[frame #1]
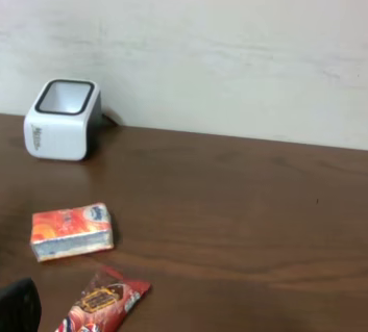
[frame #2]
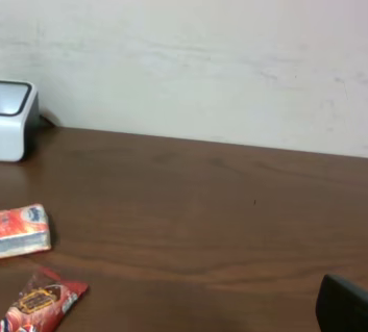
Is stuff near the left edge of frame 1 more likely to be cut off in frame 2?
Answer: Yes.
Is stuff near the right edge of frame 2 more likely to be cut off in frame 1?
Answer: Yes.
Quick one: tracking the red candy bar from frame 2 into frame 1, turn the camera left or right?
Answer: Right.
